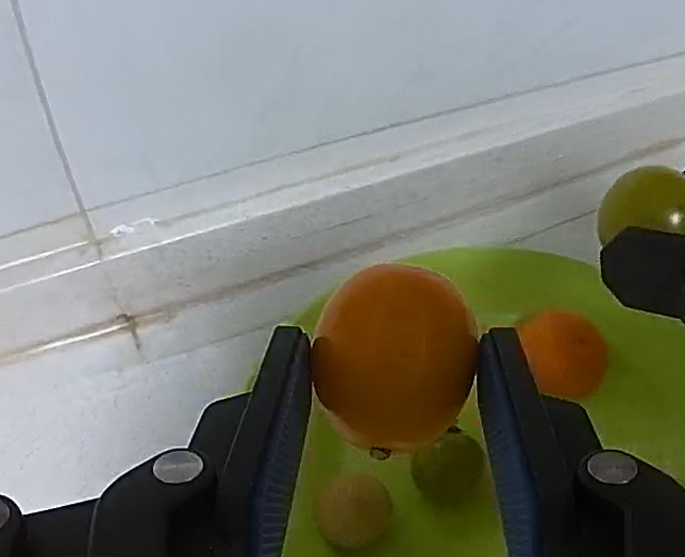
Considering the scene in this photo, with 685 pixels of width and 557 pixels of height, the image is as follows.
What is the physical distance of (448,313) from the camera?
0.119 meters

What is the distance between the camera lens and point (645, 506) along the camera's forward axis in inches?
2.81

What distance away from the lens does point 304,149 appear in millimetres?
309

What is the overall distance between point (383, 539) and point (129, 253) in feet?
0.554

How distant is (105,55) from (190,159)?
0.066 meters

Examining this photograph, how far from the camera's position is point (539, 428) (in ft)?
0.299

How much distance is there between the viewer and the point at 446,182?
1.114 ft

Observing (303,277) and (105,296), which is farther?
(303,277)

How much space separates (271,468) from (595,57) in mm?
328

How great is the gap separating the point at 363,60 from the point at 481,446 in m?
0.175

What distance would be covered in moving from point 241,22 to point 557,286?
7.37 inches

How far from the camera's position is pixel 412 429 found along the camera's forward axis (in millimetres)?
117

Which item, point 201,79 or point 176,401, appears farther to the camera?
point 176,401

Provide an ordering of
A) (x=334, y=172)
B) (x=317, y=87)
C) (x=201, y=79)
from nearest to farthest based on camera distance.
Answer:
(x=201, y=79) → (x=317, y=87) → (x=334, y=172)

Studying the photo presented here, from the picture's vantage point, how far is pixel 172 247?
11.86 inches

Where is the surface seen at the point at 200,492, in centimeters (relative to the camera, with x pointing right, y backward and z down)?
(-1.8, -7.9, 2.8)

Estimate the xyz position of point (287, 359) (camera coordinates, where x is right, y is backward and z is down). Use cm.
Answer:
(-0.9, -11.2, 1.4)

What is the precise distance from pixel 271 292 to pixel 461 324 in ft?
0.723

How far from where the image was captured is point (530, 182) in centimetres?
36.3

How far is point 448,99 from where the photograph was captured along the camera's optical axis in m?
0.319

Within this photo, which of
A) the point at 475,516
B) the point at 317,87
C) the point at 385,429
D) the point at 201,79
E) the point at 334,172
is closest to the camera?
the point at 385,429

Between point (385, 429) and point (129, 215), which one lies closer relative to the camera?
point (385, 429)

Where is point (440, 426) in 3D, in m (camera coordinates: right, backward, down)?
(0.018, -0.120, 0.028)
